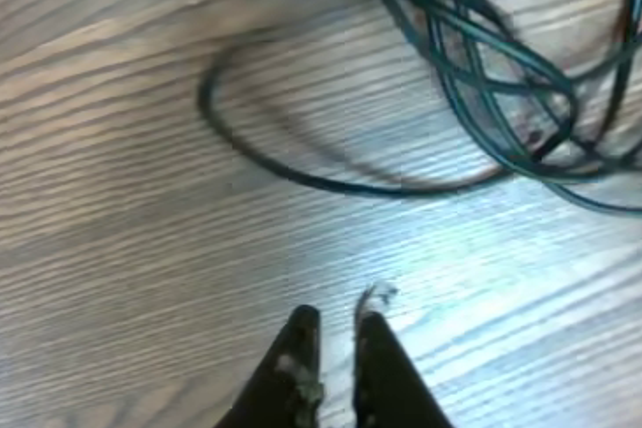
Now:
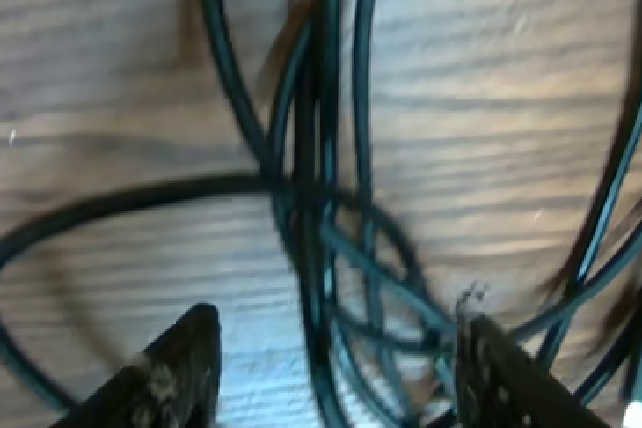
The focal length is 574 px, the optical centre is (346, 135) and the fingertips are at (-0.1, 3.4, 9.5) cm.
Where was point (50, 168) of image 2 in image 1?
[222, 18]
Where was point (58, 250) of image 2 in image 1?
[244, 73]
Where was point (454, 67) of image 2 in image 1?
out of view
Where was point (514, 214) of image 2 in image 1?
out of view
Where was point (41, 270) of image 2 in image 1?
[238, 88]
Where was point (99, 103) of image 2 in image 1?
out of view
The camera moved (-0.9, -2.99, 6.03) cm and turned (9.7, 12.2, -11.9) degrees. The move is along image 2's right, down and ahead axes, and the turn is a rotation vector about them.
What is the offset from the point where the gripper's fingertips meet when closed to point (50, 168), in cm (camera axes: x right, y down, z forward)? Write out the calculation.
Same point in image 1: (222, 18)
Lens distortion: small
With the camera's turn undone = (222, 18) rotated by (-9.7, -12.2, 11.9) degrees = (110, 75)
Shift in y = 75 - 168 = -93 px
Pixels from centre = 75 - 135 = -60 px
Depth = (focal length × move down - pixels from centre × move ahead) / shift = (574 × (-2.99) - (-60) × 6.03) / (-93) = (-1716.26 - (-361.8)) / (-93) = -1354.46 / (-93) = 14.6 cm
Right of the camera = (x - centre x) × depth / focal length = (50 - 346) × 14.6 / 574 = -7.5 cm
Down from the camera = (y - centre y) × depth / focal length = (168 - 135) × 14.6 / 574 = 0.8 cm
From the fingertips = (right, down, depth) - fingertips = (-7.5, 0.8, 14.6) - (-0.1, 3.4, 9.5) = (-7.4, -2.6, 5.1) cm
Between the fingers? no
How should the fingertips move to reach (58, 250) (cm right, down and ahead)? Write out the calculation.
Same point in image 1: (244, 73)
Lens distortion: small
With the camera's turn undone = (244, 73) rotated by (-9.7, -12.2, 11.9) degrees = (119, 135)
Shift in y = 135 - 250 = -115 px
Pixels from centre = 135 - 135 = 0 px
Depth = (focal length × move down - pixels from centre × move ahead) / shift = (574 × (-2.99) - 0 × 6.03) / (-115) = (-1716.26 - 0) / (-115) = -1716.26 / (-115) = 14.9 cm
Right of the camera = (x - centre x) × depth / focal length = (58 - 346) × 14.9 / 574 = -7.5 cm
Down from the camera = (y - centre y) × depth / focal length = (250 - 135) × 14.9 / 574 = 3.0 cm
From the fingertips = (right, down, depth) - fingertips = (-7.5, 3.0, 14.9) - (-0.1, 3.4, 9.5) = (-7.4, -0.4, 5.4) cm
Between the fingers? no
